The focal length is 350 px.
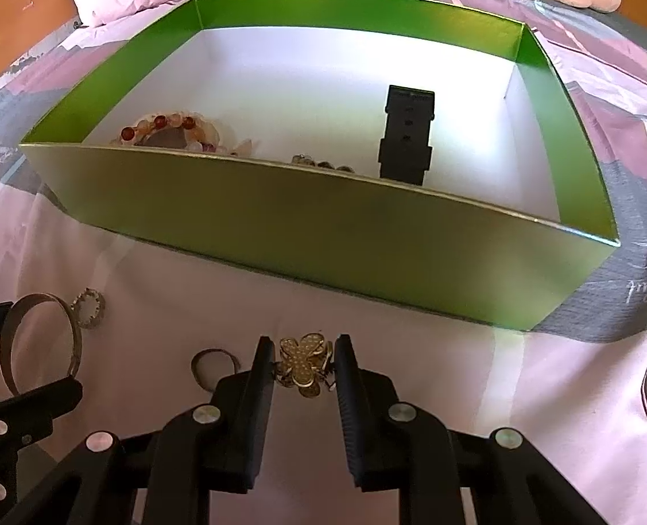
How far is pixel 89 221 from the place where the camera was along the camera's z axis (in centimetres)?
18.1

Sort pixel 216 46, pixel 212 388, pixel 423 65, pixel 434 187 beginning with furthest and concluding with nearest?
pixel 216 46, pixel 423 65, pixel 434 187, pixel 212 388

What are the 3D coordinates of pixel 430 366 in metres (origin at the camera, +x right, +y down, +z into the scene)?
(0.045, 0.044, 0.140)

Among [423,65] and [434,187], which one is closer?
[434,187]

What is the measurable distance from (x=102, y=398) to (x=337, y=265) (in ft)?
0.412

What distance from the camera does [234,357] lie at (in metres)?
0.145

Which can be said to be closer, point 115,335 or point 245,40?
point 115,335

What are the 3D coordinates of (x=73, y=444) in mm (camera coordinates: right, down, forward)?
(-116, 87, 119)

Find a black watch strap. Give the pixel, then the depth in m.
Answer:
(405, 136), 0.134 m

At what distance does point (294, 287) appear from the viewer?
162 mm

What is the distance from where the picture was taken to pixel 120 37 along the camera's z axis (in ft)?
1.250

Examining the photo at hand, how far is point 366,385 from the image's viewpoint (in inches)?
3.64

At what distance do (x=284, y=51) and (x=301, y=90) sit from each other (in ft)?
0.162

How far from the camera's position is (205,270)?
0.552 ft

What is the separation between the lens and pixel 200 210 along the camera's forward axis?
0.136m

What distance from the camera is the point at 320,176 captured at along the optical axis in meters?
0.101

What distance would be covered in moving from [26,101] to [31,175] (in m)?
0.222

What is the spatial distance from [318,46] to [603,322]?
27.8 cm

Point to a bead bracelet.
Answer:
(163, 128)

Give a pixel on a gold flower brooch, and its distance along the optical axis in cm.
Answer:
[303, 362], 11.7 cm
